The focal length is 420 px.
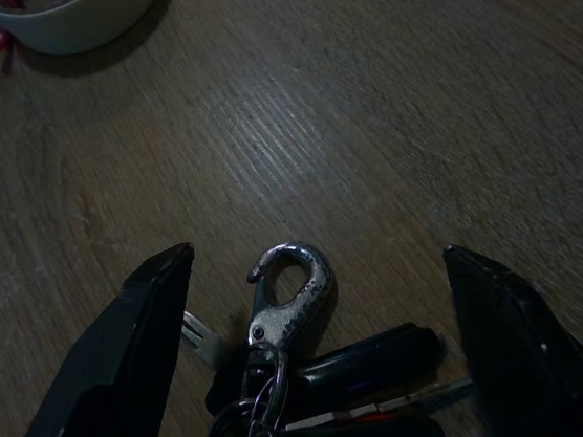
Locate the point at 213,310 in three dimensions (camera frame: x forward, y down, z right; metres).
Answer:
(0.146, 0.032, -0.027)

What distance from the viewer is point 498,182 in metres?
0.141

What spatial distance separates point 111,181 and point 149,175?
0.016 m

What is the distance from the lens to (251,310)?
0.470 feet

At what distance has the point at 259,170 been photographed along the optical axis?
0.517 ft

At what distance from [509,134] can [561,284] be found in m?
0.053

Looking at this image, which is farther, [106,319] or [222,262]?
[222,262]

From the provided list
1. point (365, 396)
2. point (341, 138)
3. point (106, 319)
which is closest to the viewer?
point (106, 319)

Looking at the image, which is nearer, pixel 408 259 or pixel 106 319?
pixel 106 319

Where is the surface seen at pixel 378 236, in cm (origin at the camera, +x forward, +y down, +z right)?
(14.3, 0.6, 3.0)

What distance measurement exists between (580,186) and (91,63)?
0.202m

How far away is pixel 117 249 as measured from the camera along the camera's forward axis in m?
0.158

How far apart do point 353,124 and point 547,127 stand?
6.6 cm

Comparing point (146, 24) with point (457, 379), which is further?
point (146, 24)

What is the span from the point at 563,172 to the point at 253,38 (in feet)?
0.422

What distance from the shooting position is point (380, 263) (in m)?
0.141

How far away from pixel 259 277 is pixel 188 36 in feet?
0.375

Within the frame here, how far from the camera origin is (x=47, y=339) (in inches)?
6.00

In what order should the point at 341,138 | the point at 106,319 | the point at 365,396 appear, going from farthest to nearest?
the point at 341,138 → the point at 365,396 → the point at 106,319

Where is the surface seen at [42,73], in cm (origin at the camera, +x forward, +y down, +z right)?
(19.2, -6.7, -11.6)

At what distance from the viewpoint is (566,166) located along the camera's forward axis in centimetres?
13.8

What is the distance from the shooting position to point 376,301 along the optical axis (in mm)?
138

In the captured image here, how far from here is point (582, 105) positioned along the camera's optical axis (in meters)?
0.142
